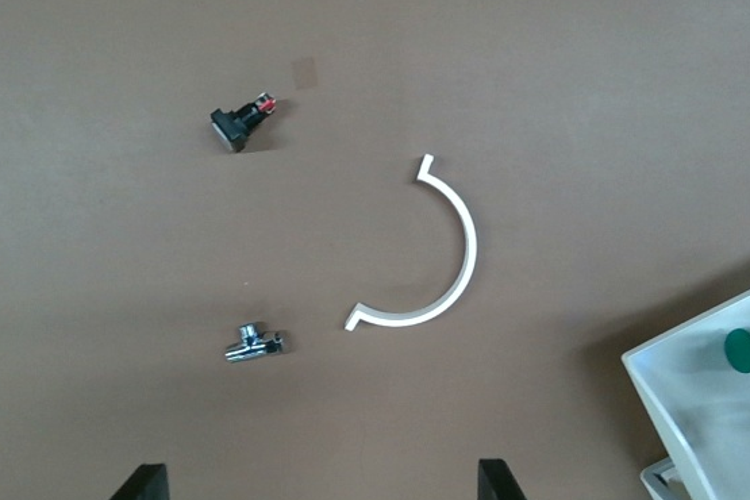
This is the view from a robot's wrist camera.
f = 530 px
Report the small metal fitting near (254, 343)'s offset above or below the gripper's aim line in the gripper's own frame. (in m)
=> Down: 0.04 m.
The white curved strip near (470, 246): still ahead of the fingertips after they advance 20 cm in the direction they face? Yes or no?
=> Yes.
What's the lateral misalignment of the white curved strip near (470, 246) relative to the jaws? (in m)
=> Right: 0.12 m.
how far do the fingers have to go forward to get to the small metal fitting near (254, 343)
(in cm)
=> 39 cm.
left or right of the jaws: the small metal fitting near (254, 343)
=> Left.
